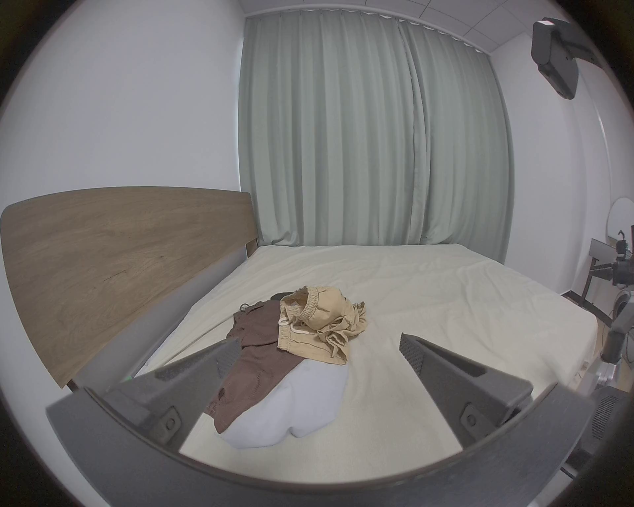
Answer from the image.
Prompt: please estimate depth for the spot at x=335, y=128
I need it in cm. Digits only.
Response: 119

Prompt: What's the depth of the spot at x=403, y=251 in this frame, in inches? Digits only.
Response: 50

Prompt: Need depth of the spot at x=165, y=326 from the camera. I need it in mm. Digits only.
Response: 468

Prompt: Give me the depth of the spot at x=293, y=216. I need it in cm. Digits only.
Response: 144

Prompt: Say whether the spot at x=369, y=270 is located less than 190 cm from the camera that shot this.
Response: yep

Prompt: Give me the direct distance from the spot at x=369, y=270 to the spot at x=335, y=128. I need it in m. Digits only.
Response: 1.14

